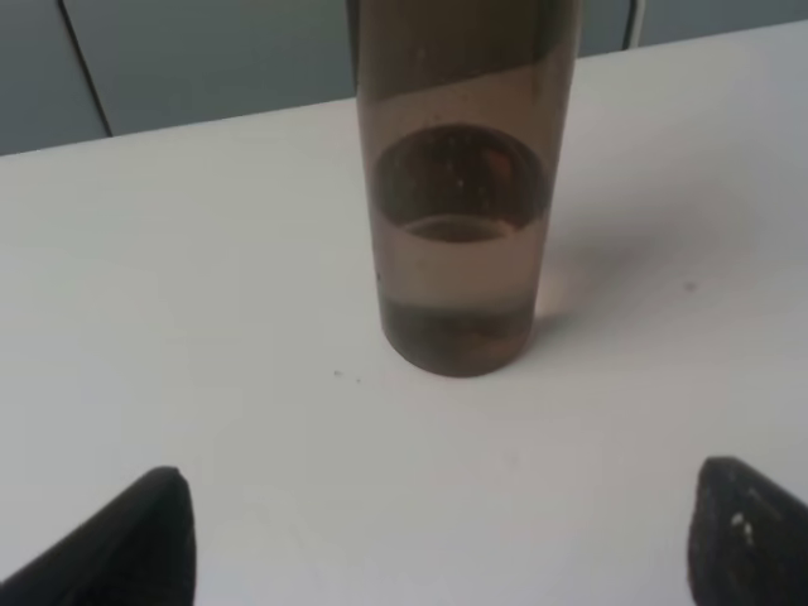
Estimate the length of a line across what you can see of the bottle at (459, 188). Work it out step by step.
Physical span ≈ 6.0 cm
Edges: (366, 188), (552, 188)
Apparent span = 552 − 366 = 186 px
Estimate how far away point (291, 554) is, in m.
0.25
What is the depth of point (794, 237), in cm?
34.7
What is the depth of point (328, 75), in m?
0.56
